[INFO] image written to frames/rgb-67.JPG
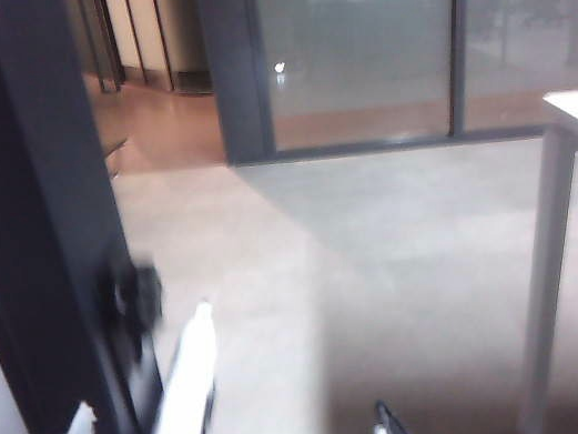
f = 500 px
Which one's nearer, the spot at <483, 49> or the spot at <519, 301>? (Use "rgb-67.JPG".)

the spot at <519, 301>

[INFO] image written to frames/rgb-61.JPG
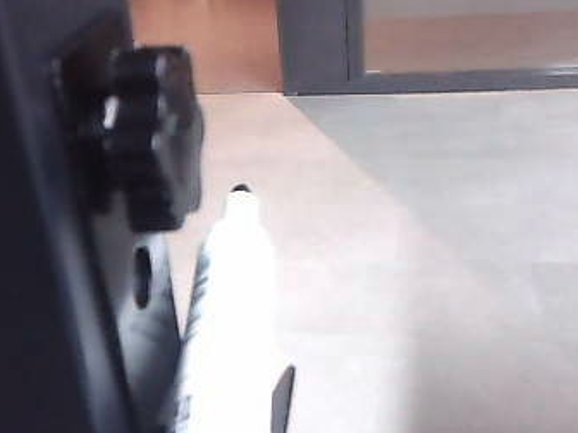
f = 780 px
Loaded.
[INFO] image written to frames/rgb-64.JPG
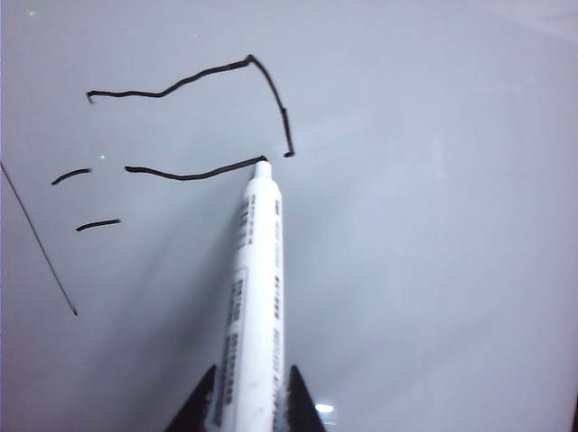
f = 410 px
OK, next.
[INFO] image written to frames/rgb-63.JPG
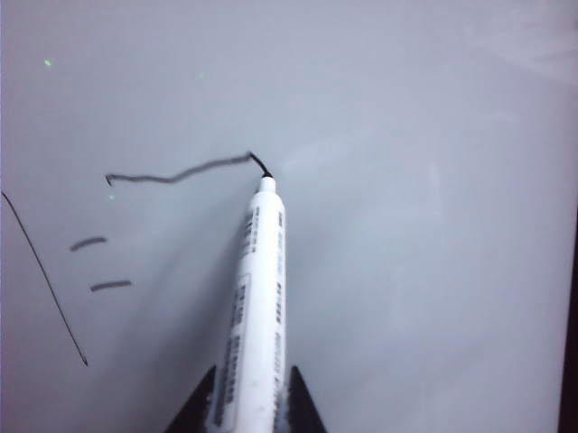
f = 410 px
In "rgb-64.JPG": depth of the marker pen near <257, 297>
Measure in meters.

0.10 meters

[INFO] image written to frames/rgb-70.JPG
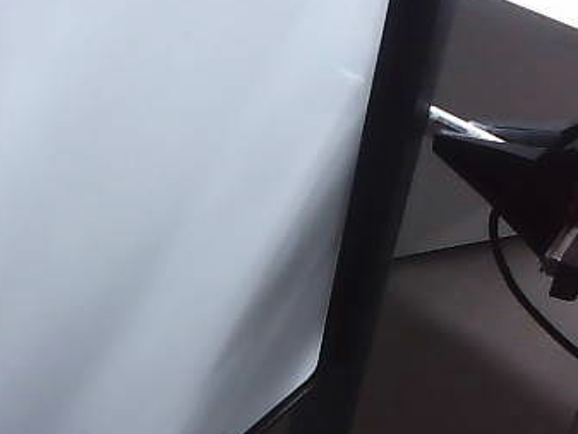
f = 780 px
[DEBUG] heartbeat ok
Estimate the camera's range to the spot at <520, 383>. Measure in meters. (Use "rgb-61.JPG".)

1.39 meters

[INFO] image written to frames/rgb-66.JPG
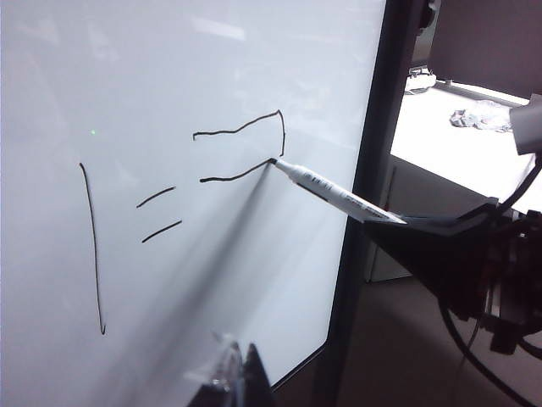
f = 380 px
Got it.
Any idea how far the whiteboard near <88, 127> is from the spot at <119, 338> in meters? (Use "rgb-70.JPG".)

0.11 meters

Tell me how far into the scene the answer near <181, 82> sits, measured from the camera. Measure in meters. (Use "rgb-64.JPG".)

0.16 meters

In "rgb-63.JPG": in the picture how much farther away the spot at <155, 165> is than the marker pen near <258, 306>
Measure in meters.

0.08 meters

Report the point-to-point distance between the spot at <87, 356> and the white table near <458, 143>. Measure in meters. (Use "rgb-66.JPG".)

0.98 meters

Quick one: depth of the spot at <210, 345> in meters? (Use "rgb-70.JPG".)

0.38 meters

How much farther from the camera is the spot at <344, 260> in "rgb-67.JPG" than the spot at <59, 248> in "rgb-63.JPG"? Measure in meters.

1.64 meters

